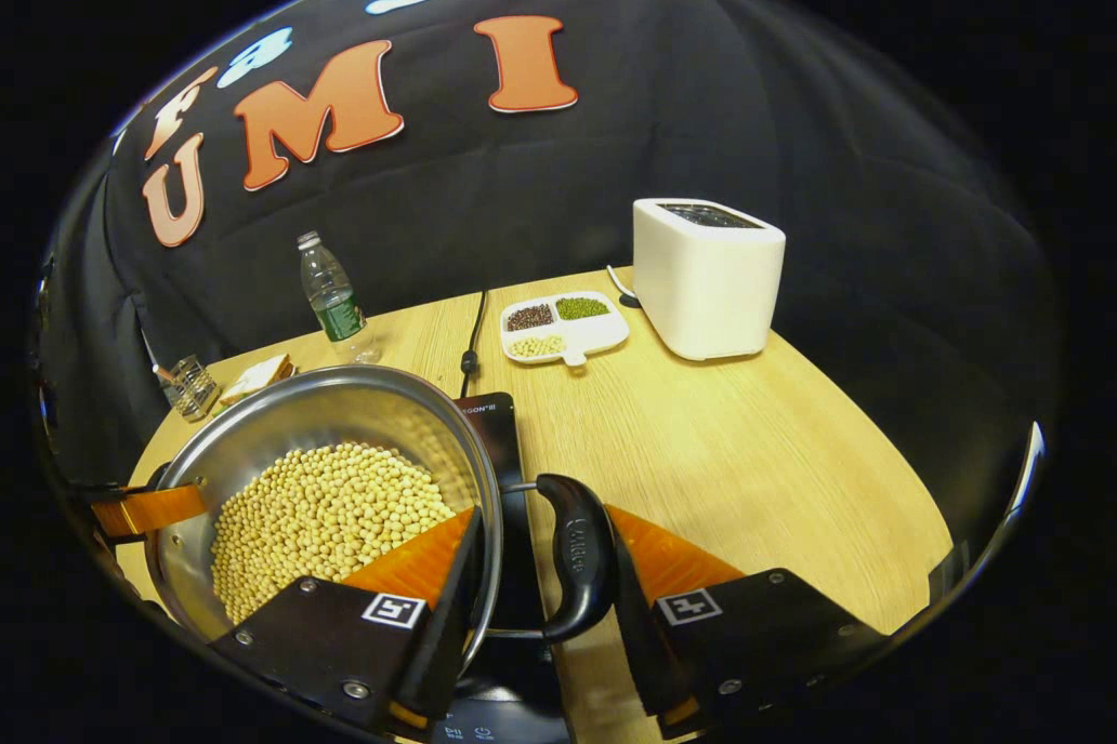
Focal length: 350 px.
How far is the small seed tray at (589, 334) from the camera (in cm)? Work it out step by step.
Actual size ≈ 15.2 cm
Opposite edges: (501, 341), (624, 321)
Size in pixels = sqrt((624 - 501)^2 + (341 - 321)^2) = 125 px
Depth = focal length * actual size / size in pixels = 350 * 15.2 / 125 = 42.6 cm
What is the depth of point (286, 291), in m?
0.582
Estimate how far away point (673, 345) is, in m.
0.332
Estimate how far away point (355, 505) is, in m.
0.189
